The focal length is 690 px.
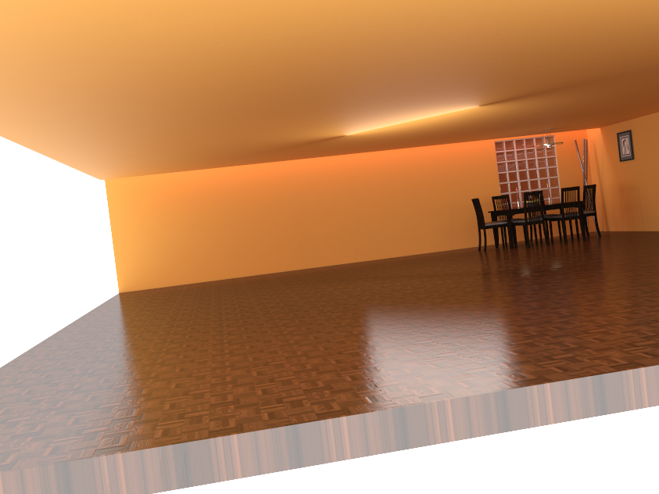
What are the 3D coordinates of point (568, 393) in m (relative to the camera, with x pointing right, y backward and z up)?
(0.97, -2.82, -0.59)

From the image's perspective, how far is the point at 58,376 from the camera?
13.9 feet

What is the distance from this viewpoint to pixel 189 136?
673 centimetres

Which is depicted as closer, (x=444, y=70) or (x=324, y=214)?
(x=444, y=70)

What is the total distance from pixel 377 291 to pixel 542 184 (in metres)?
6.06

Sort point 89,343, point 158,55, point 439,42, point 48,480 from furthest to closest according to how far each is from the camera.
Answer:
point 89,343 > point 439,42 > point 158,55 > point 48,480

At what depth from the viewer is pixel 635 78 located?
641cm

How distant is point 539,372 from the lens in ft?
9.81

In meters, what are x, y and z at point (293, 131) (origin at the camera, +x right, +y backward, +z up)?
(-0.38, -7.30, 1.22)

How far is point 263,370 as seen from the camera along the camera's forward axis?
146 inches

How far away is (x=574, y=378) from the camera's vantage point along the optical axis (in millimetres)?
2825

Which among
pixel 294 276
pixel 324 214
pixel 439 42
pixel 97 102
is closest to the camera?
pixel 439 42

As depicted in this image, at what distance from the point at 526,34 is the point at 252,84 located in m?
1.77

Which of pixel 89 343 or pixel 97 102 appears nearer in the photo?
pixel 97 102

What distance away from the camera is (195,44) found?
3477 mm

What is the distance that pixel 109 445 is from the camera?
8.71 ft

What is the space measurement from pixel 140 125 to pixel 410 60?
246 centimetres

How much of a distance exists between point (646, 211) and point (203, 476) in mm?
9590

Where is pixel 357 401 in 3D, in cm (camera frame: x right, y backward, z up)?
(12, -287, -64)

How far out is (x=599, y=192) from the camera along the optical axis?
460 inches

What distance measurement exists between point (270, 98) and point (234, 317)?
1.95 meters

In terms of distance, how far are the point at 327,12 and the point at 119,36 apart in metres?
0.97

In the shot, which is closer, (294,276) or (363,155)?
(294,276)
